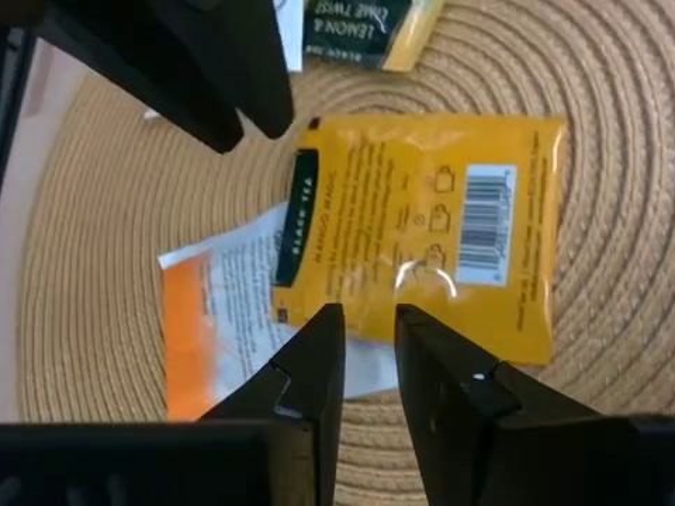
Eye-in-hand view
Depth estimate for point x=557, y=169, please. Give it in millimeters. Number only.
115
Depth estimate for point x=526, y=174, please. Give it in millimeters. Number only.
117
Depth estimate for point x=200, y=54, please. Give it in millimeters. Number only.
106
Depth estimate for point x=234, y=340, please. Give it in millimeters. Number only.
147
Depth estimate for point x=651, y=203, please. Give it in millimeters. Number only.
105
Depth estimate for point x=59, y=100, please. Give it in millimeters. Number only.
249
